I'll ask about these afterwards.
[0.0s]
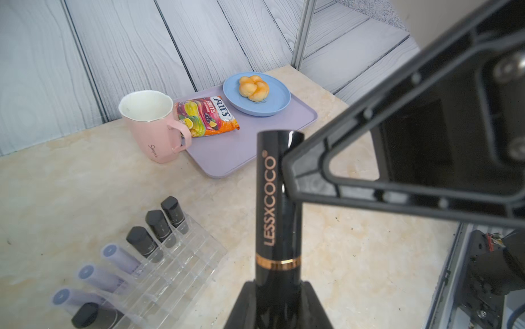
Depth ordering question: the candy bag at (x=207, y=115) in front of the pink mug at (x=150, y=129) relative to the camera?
Nope
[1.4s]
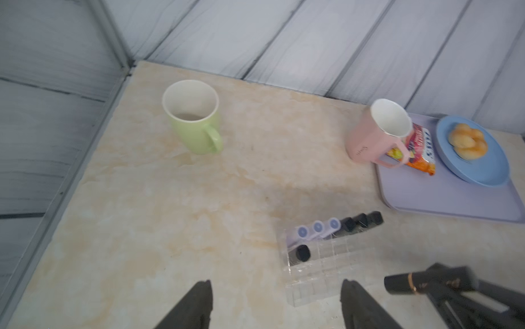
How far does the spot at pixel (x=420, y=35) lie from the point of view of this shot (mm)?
About 408 mm from the camera.
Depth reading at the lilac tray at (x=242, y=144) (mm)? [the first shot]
Looks like 459 mm.
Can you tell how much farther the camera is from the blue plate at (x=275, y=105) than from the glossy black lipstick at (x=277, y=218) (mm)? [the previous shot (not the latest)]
About 488 mm further away.
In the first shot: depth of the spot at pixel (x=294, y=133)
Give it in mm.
Somewhere near 73 mm.
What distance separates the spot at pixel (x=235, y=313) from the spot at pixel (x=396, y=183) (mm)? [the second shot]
Somewhere around 391 mm.
